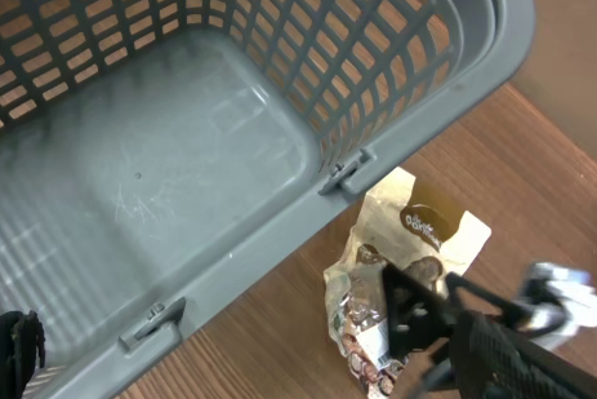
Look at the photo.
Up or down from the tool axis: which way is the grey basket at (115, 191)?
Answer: down
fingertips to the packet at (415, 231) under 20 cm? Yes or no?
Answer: no
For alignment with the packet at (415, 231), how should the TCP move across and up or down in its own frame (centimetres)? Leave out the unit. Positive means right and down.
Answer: 18.0, 16.1
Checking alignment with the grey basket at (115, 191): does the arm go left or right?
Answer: left
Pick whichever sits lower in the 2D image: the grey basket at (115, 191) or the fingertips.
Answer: the fingertips
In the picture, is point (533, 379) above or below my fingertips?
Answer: below
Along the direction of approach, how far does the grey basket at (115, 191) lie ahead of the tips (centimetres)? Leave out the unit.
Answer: 30.8
